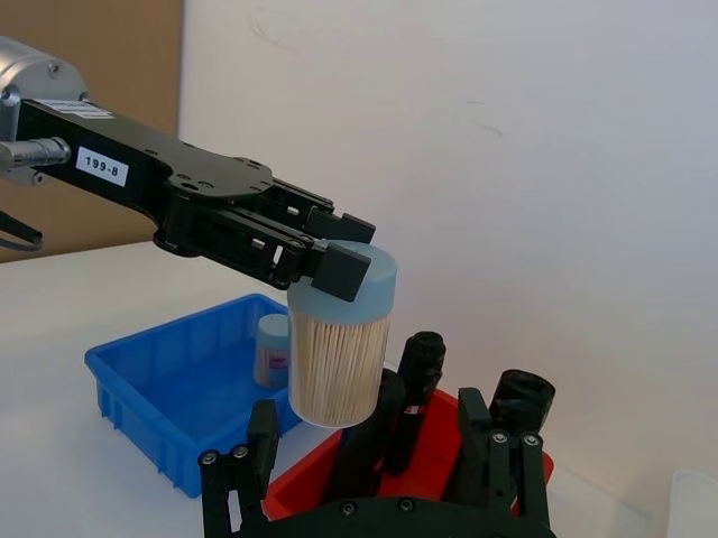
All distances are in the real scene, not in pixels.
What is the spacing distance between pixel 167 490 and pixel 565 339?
0.437 m

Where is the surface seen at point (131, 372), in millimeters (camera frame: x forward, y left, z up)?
(475, 244, -112)

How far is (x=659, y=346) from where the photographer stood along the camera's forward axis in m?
0.445

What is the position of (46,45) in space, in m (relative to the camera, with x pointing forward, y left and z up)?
(0.620, 0.440, 0.318)

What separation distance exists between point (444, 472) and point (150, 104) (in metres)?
0.745

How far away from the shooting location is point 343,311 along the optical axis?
183mm

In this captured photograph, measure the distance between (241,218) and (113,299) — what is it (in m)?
0.576

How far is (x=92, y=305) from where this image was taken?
61.8 cm

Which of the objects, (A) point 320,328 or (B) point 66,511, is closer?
(A) point 320,328

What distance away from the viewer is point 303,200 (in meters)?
0.227

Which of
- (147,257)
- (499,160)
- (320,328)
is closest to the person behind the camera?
(320,328)

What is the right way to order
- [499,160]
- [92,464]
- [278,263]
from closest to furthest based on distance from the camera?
[278,263] → [92,464] → [499,160]

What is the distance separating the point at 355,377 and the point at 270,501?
190 millimetres

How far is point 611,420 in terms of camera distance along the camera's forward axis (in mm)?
487

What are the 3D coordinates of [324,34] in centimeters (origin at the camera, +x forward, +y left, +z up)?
(60.4, 4.5, 32.4)

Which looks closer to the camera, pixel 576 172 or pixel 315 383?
pixel 315 383

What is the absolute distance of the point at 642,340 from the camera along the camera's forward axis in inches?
17.83

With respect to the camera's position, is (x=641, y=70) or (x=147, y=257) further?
(x=147, y=257)

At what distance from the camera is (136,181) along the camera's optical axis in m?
0.175

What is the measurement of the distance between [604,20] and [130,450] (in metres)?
0.616

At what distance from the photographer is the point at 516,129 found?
1.596 ft

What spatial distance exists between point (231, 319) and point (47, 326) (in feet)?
0.761

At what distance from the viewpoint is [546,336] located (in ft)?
1.675
